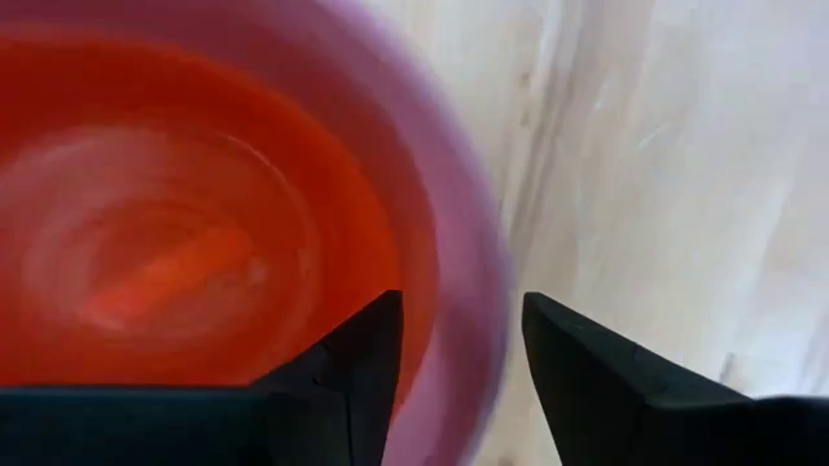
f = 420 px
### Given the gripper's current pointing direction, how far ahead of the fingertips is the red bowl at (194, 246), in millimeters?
56 millimeters

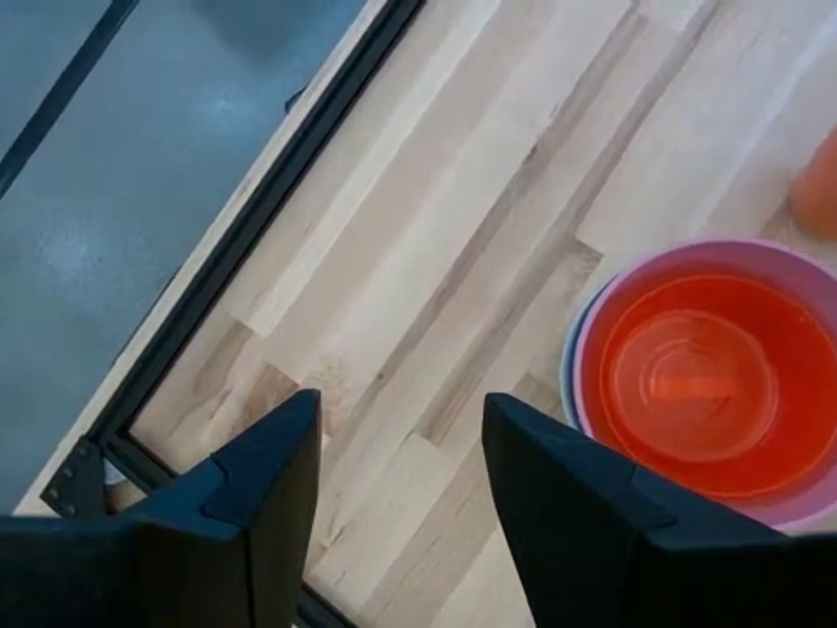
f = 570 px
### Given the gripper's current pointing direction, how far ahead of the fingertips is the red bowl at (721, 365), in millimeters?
216 millimeters

